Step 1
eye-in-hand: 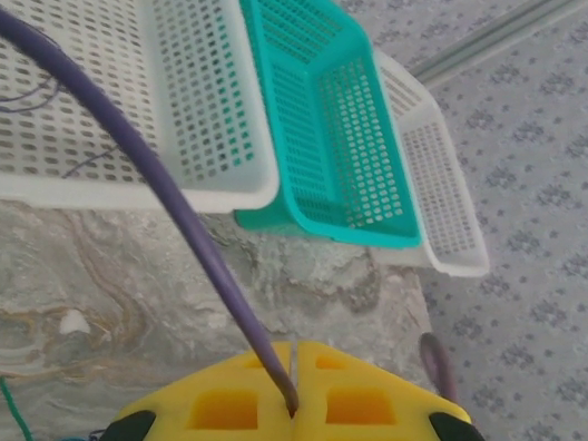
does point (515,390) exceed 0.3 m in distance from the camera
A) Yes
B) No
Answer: A) Yes
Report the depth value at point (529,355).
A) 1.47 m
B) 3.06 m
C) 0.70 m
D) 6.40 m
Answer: C) 0.70 m
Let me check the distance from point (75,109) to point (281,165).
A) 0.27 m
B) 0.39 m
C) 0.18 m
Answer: C) 0.18 m
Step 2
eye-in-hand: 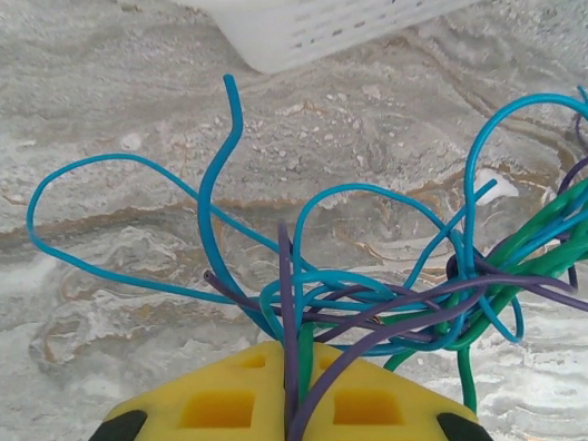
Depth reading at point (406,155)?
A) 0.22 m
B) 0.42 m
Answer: A) 0.22 m
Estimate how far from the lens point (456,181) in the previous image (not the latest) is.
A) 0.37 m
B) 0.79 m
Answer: B) 0.79 m
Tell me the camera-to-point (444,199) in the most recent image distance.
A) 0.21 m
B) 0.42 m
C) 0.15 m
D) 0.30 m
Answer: A) 0.21 m
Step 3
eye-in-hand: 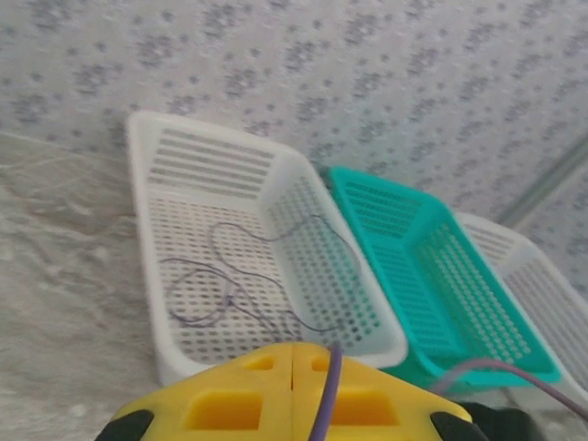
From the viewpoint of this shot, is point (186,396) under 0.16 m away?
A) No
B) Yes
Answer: B) Yes
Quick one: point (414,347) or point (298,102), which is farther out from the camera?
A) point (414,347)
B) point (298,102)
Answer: B) point (298,102)
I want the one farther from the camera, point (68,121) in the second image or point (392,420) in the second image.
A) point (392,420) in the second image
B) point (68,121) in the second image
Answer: B) point (68,121) in the second image
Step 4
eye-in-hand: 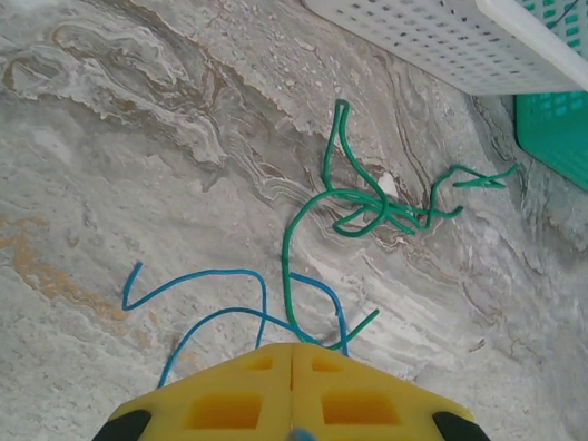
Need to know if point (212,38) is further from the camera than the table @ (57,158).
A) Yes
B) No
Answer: A) Yes
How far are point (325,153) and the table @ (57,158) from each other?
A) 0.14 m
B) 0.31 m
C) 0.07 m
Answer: A) 0.14 m
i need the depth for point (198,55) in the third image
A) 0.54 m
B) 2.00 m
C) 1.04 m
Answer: A) 0.54 m
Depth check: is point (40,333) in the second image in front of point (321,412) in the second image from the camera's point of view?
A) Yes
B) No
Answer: B) No
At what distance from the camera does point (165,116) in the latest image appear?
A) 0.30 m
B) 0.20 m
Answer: B) 0.20 m
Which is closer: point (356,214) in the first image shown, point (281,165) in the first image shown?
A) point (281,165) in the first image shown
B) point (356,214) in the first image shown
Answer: A) point (281,165) in the first image shown
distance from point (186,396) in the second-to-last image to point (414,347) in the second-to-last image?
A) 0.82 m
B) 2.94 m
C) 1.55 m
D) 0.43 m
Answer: D) 0.43 m
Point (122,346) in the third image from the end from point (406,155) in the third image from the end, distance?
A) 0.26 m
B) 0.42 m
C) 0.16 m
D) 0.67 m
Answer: C) 0.16 m
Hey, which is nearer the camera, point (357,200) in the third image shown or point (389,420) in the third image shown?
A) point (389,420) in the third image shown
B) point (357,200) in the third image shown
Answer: A) point (389,420) in the third image shown
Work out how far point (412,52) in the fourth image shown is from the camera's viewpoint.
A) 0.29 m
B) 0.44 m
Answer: A) 0.29 m
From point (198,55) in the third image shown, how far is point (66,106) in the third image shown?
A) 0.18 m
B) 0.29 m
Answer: A) 0.18 m
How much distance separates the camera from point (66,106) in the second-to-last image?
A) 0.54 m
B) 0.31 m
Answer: A) 0.54 m
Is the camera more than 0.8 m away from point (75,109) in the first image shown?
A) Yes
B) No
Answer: B) No
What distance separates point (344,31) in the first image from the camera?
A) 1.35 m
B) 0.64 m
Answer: B) 0.64 m
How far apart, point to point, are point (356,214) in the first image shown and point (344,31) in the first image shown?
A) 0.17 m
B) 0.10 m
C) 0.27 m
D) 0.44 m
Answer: C) 0.27 m
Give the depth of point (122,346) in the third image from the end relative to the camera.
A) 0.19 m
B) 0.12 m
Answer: A) 0.19 m
